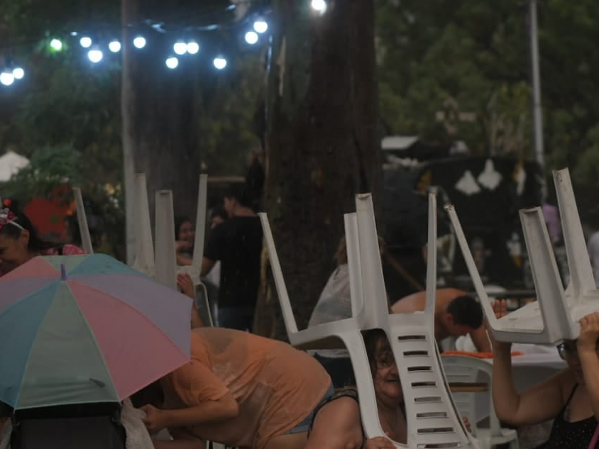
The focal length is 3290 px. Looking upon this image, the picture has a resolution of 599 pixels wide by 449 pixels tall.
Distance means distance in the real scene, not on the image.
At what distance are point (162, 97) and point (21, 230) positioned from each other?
79.6 ft

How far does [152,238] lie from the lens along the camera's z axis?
15535mm

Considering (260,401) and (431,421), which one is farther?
(260,401)

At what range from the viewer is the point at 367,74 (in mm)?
21961

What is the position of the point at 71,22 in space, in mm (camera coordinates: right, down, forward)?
(-4020, -3565, 58224)

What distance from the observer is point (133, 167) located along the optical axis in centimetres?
3786

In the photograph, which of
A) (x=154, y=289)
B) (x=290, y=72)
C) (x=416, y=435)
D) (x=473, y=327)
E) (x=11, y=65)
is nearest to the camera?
(x=416, y=435)

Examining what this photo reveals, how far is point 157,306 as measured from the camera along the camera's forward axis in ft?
38.8

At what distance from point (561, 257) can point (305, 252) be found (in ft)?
88.0

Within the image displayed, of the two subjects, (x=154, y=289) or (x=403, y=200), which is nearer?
(x=154, y=289)

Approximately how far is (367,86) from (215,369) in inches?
357

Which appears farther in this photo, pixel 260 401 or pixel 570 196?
pixel 260 401

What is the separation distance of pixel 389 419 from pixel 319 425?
0.76 ft

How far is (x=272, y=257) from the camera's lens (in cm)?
1133

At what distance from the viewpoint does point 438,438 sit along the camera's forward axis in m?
9.44

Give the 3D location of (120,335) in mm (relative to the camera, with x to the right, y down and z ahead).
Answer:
(-624, 386, 11493)

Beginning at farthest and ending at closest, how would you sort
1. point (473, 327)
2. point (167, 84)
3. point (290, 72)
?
point (167, 84) > point (290, 72) > point (473, 327)

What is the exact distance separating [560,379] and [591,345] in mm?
814

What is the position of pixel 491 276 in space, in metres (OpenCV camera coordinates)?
(3.06, 0.83, 52.46)

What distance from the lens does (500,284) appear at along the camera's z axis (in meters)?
52.2

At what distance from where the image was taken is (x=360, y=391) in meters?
9.48

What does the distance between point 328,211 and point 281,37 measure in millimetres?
1455

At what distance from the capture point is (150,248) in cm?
1473
